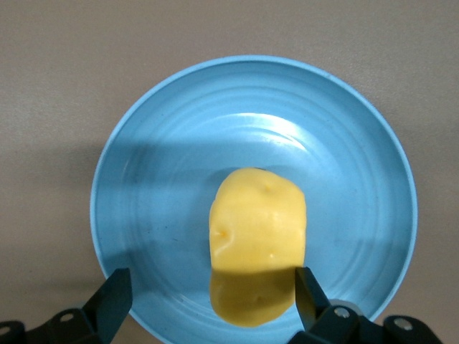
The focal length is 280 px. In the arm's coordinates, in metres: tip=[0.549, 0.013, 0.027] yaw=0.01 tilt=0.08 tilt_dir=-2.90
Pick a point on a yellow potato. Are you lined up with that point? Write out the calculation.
Yellow potato: at (257, 218)
Going straight down, the gripper lands at: (212, 274)
Offset right in the picture ≈ 0.026 m
Offset up in the picture ≈ 0.039 m
Picture right, in the arm's axes = (cos(yaw), sin(yaw)) = (cos(0.01), sin(0.01)) = (1.000, 0.010)
Picture up, in the arm's axes = (-sin(yaw), cos(yaw)) = (-0.010, 1.000)
Move = offset right · picture right + offset up · picture up = 0.026 · (1.000, 0.010) + 0.039 · (-0.010, 1.000) = (0.026, 0.039) m
New position = tip + move = (0.549, 0.013) + (0.026, 0.039) = (0.575, 0.052) m
Length of the move = √(0.026² + 0.039²) = 0.047 m
Lined up (within 0.02 m)? 0.047 ≥ 0.02, so no
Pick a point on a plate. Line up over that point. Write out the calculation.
Plate: at (277, 115)
Going straight down, the gripper lands at: (212, 274)
Offset right in the picture ≈ 0.040 m
Offset up in the picture ≈ 0.094 m
Picture right, in the arm's axes = (cos(yaw), sin(yaw)) = (cos(0.01), sin(0.01)) = (1.000, 0.010)
Picture up, in the arm's axes = (-sin(yaw), cos(yaw)) = (-0.010, 1.000)
Move = offset right · picture right + offset up · picture up = 0.040 · (1.000, 0.010) + 0.094 · (-0.010, 1.000) = (0.039, 0.094) m
New position = tip + move = (0.549, 0.013) + (0.039, 0.094) = (0.588, 0.107) m
Length of the move = √(0.039² + 0.094²) = 0.102 m
Lined up before moving (within 0.02 m)? 0.102 ≥ 0.02, so no
